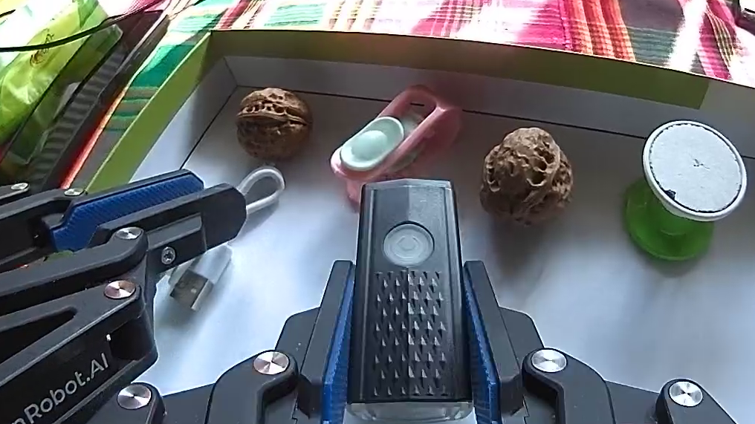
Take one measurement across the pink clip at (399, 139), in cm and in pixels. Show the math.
Physical size ≈ 4.3 cm
Endpoints: (345, 182), (447, 102)
Size in pixels = √((447 − 345)² + (182 − 102)²) = 130 px
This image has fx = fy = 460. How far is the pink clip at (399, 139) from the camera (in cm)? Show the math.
Distance from the camera = focal length × physical size ÷ size in pixels = 460 × 4.3 ÷ 130 = 15.2 cm
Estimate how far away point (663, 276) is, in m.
0.12
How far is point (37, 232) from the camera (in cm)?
10.7
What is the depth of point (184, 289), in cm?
13.9
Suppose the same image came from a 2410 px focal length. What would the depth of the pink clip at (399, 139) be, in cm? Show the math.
Distance from the camera = focal length × physical size ÷ size in pixels = 2410 × 4.3 ÷ 130 = 79.7 cm
